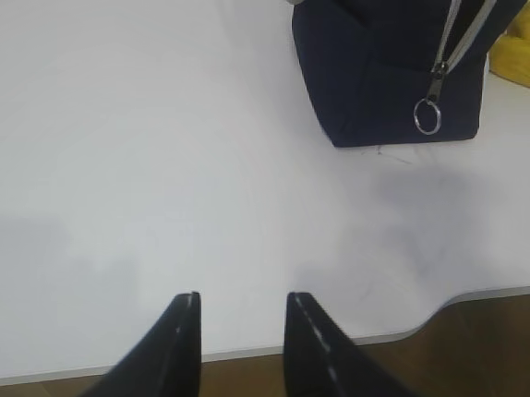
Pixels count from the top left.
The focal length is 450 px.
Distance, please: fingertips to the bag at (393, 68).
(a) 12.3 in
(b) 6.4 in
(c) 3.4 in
(a)
